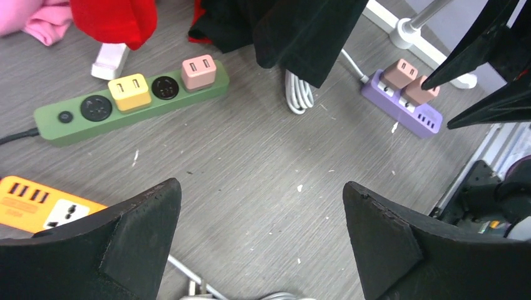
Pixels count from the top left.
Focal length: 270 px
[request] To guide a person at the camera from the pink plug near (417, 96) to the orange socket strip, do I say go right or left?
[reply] Left
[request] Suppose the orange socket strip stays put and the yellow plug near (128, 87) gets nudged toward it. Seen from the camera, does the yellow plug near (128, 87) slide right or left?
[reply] Left
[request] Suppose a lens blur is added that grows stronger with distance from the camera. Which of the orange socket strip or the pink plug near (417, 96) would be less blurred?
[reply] The orange socket strip
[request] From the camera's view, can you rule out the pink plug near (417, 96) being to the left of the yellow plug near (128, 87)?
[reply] Yes
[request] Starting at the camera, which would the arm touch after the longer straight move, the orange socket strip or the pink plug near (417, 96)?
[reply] The pink plug
